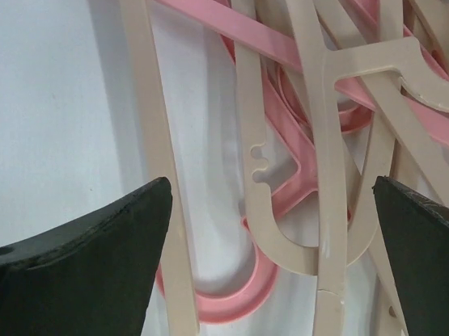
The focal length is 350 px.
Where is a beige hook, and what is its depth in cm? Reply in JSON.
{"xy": [175, 291], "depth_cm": 20.0}
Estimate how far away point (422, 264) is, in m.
0.10
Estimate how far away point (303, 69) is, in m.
0.20
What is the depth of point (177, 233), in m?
0.20
